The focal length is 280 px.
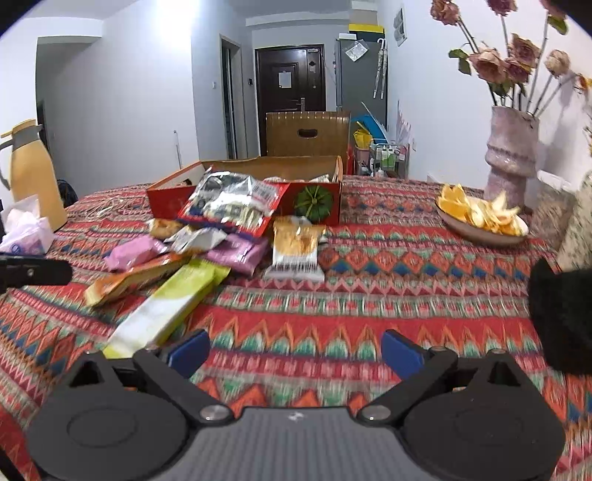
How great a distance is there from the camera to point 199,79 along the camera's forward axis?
87.49 inches

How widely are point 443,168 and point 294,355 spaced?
1276 millimetres

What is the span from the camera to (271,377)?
182 millimetres

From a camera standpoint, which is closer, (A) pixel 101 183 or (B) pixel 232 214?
(B) pixel 232 214

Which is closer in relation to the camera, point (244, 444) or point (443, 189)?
point (244, 444)

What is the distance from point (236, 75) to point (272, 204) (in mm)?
4000

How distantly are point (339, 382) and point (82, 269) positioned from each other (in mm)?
382

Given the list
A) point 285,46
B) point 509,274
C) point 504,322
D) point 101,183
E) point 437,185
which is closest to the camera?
point 504,322

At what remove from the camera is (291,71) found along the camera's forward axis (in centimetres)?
362.0

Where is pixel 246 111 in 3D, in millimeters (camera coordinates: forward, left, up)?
(3709, 783, 2405)

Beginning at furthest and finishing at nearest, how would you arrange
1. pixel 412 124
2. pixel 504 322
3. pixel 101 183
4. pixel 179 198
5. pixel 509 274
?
1. pixel 101 183
2. pixel 412 124
3. pixel 179 198
4. pixel 509 274
5. pixel 504 322

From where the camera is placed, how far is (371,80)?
2267mm

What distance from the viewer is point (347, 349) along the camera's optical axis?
203mm

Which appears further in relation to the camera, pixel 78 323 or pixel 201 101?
pixel 201 101

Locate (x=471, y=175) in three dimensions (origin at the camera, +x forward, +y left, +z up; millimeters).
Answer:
(848, -658, 348)

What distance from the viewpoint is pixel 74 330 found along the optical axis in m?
0.21

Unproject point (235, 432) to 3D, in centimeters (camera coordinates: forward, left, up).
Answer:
(4.9, 1.3, -3.4)

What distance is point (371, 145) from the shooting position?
1.97m

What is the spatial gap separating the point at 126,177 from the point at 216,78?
1.58m

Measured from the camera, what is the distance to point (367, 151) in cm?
225.0

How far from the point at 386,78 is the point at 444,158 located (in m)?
1.81

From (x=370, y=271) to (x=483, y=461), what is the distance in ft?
0.87

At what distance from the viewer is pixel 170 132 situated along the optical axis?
2385 mm
